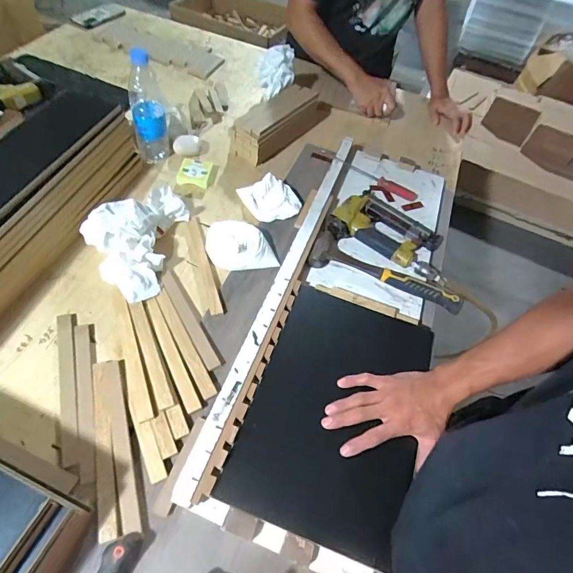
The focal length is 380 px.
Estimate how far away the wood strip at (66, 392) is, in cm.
54.3
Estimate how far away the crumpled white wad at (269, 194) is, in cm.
78.3
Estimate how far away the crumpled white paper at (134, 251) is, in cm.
66.1
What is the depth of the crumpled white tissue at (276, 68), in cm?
94.2
